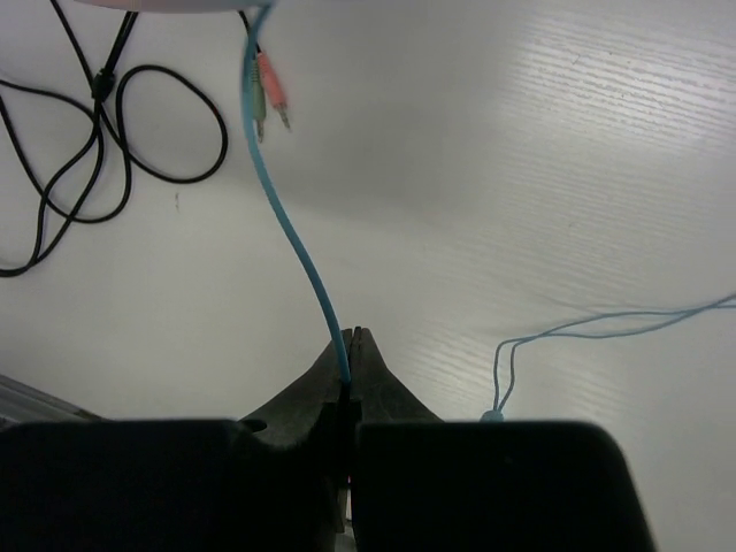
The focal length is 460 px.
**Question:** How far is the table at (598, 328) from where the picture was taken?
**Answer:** Estimated at 26.1 cm.

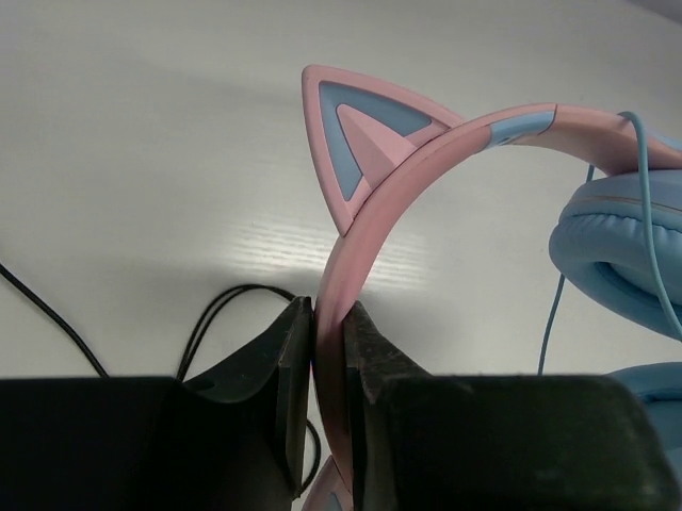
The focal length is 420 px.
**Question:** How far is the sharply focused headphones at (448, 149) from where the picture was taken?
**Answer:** Estimated at 13.0 cm.

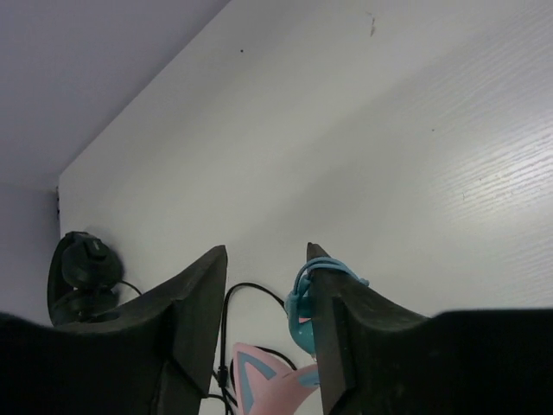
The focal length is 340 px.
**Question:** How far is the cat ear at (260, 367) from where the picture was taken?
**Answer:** Estimated at 19.8 cm.

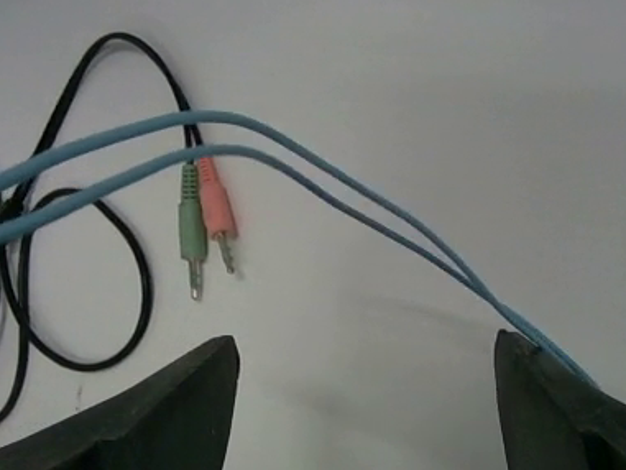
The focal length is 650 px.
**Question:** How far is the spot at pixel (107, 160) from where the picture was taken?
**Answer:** Estimated at 27.0 cm.

